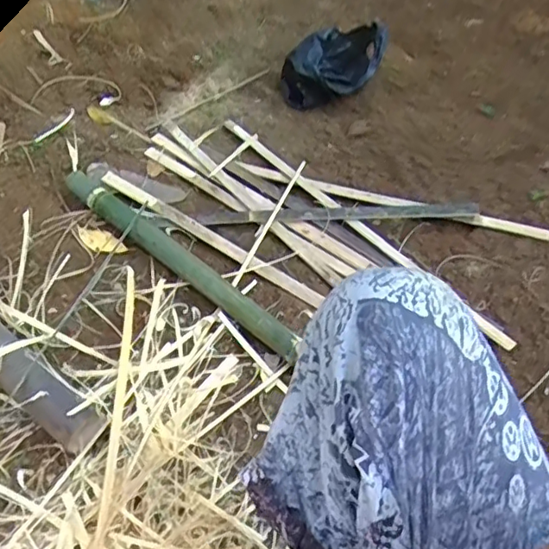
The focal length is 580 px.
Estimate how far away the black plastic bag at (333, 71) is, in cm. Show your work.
Opposite edges: (280, 80), (387, 44)
Real size ≈ 25.5 cm
Size in pixels = √((387 − 280)² + (80 − 44)²) = 113 px
Depth = focal length × real size ÷ size in pixels = 580 × 25.5 ÷ 113 = 130.9 cm
